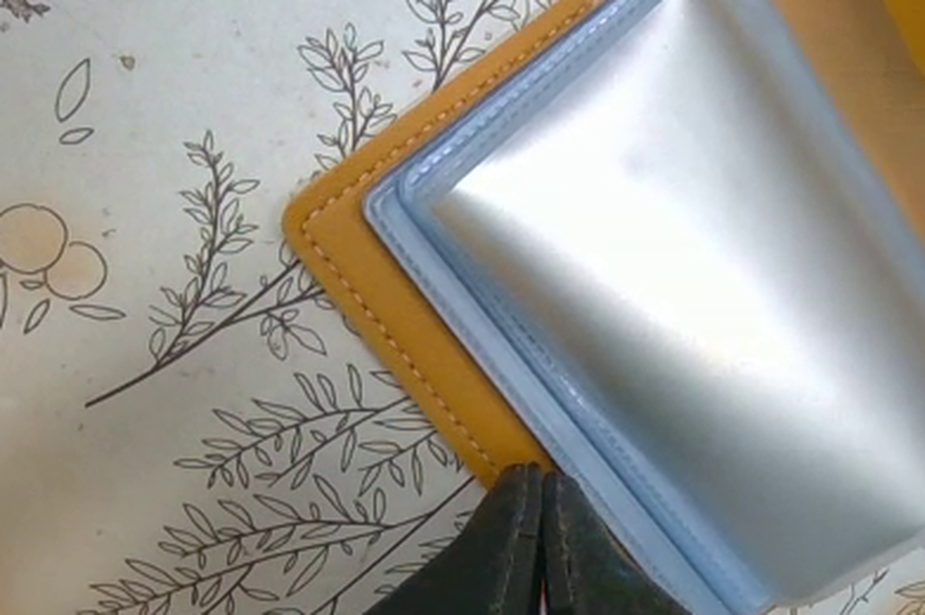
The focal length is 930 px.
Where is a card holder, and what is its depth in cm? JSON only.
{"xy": [741, 351], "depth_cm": 14.2}
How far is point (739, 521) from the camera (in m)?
0.151
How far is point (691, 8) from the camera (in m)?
0.136
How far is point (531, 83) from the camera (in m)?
0.136
